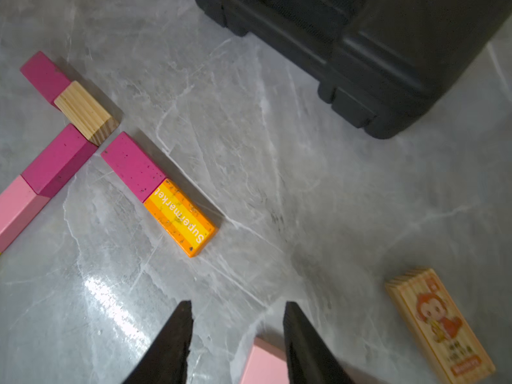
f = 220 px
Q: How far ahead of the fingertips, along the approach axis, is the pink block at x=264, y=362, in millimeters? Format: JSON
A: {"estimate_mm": 19}
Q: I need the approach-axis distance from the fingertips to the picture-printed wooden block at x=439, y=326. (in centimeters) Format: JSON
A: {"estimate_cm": 2.6}
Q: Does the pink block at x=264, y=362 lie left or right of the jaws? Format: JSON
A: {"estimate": "right"}
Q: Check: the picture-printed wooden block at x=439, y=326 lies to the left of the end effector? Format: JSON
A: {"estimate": false}
